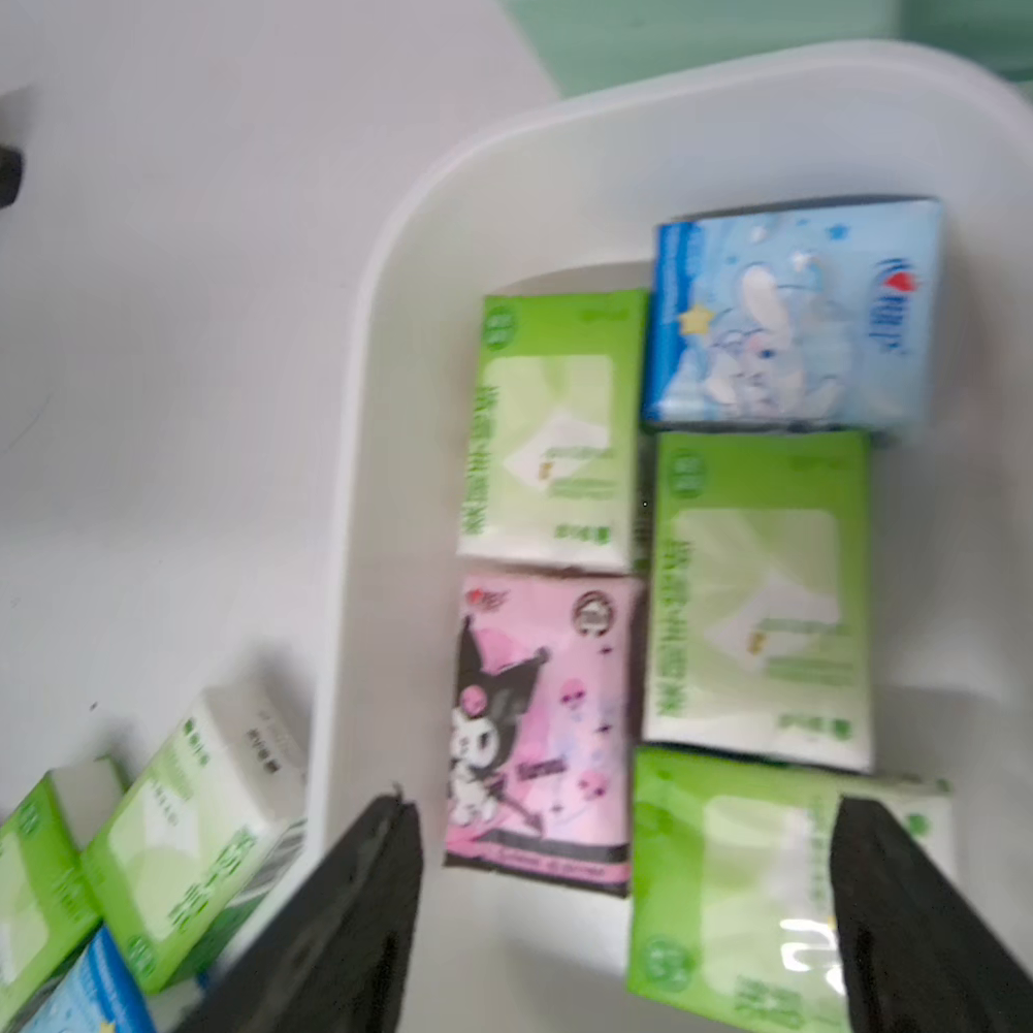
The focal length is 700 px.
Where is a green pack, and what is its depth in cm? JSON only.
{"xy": [760, 683], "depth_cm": 15.9}
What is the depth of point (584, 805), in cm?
17.0
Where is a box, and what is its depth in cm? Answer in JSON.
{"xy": [17, 911], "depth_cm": 23.1}
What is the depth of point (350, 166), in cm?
27.1
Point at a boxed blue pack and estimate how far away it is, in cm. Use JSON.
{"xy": [794, 296], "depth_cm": 17.1}
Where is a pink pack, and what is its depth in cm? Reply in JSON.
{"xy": [539, 820], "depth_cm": 17.3}
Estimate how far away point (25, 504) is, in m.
0.306
